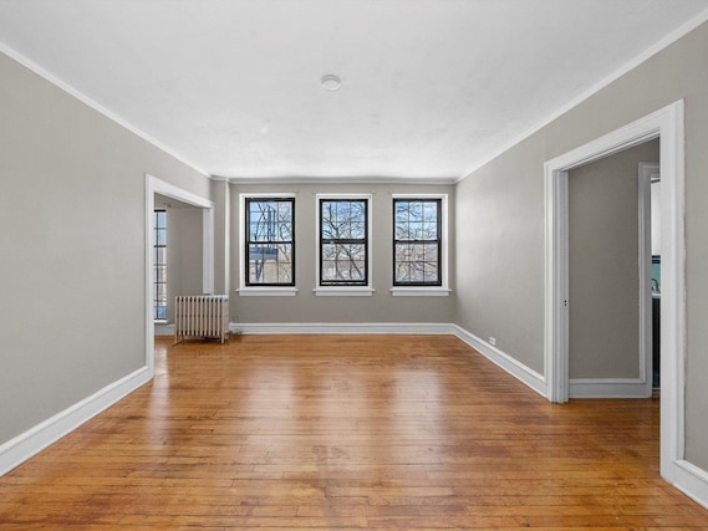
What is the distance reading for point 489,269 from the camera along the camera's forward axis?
460cm

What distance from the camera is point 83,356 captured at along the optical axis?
2.70m

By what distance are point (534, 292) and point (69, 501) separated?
3.84 m

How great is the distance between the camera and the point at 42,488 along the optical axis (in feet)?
6.28

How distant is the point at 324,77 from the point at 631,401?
380 centimetres

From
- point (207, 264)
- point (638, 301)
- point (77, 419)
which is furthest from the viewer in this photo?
point (207, 264)

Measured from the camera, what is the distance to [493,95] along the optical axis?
2.80 meters

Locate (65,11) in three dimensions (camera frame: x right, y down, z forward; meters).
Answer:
(-1.49, -1.31, 1.75)

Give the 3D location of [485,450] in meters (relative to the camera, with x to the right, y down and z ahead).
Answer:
(0.88, 1.25, 2.39)

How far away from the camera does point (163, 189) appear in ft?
12.9

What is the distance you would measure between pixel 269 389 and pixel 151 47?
2886 millimetres

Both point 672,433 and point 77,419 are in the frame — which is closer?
point 672,433

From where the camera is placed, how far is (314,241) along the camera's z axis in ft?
19.3

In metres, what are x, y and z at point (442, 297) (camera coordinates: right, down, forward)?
(1.48, 0.55, 5.97)

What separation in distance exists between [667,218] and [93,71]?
12.4 feet

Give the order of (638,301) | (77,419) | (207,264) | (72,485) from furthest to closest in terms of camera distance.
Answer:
1. (207,264)
2. (638,301)
3. (77,419)
4. (72,485)

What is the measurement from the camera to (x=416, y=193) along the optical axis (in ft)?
19.5

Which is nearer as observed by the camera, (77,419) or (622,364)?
(77,419)

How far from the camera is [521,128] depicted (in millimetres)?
3580

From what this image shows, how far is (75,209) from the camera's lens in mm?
2627

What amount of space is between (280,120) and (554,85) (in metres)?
2.23

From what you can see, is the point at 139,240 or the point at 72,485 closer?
the point at 72,485

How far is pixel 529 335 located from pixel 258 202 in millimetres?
4545
